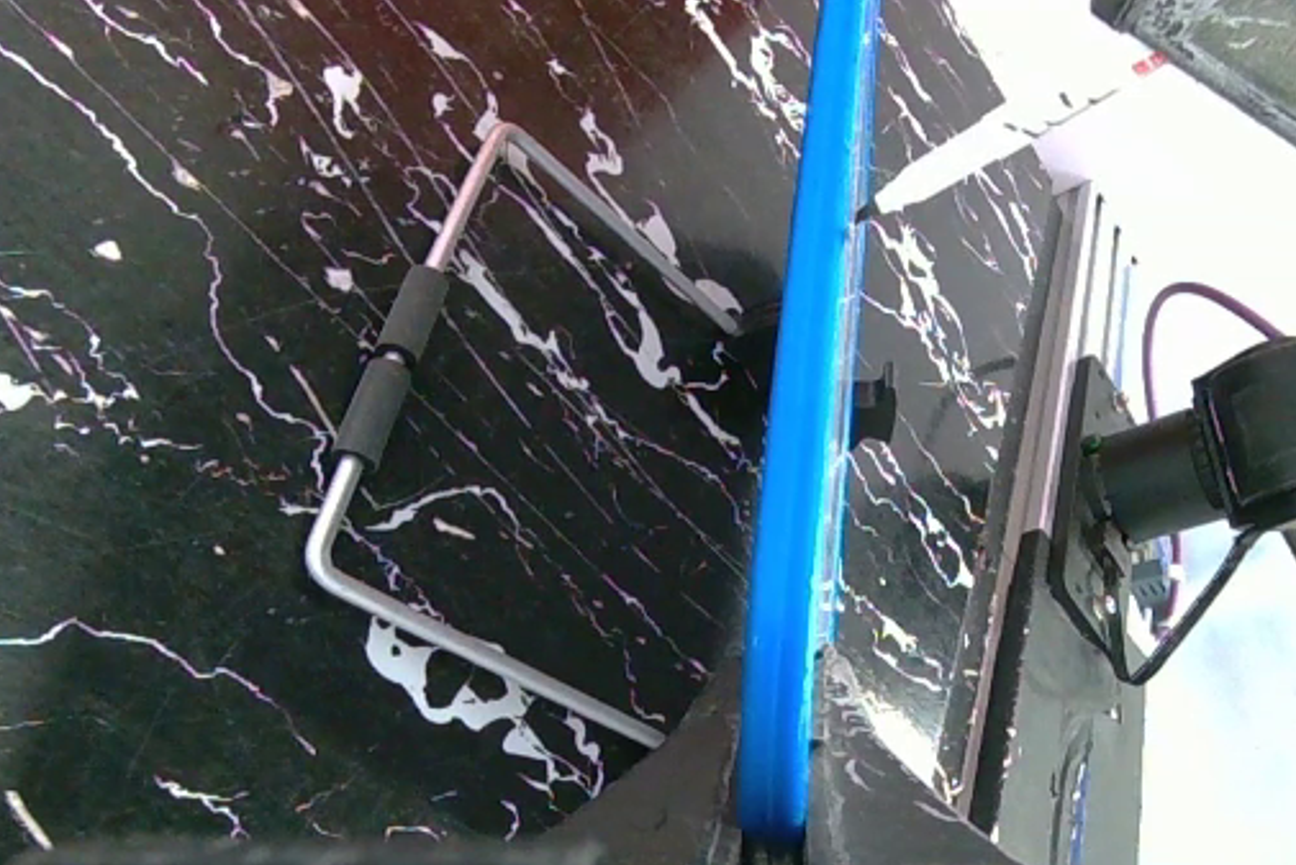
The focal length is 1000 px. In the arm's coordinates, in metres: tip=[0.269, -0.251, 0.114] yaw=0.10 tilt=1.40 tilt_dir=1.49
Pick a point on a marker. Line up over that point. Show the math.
Marker: at (1014, 121)
Spot straight below the gripper: (404, 789)
Gap right in the picture: about 0.046 m
Gap up in the picture: about 0.138 m
Picture right, in the arm's axes = (cos(yaw), sin(yaw)) = (cos(0.10), sin(0.10)) = (0.995, 0.100)
Picture up, in the arm's axes = (-sin(yaw), cos(yaw)) = (-0.100, 0.995)
Move = gap right * picture right + gap up * picture up = 0.046 * (0.995, 0.100) + 0.138 * (-0.100, 0.995) = (0.032, 0.142) m
Target = tip + move = (0.269, -0.251) + (0.032, 0.142) = (0.301, -0.109) m
Length of the move = sqrt(0.032^2 + 0.142^2) = 0.146 m
Lined up before the move (within 0.02 m)? 0.146 >= 0.02, so no
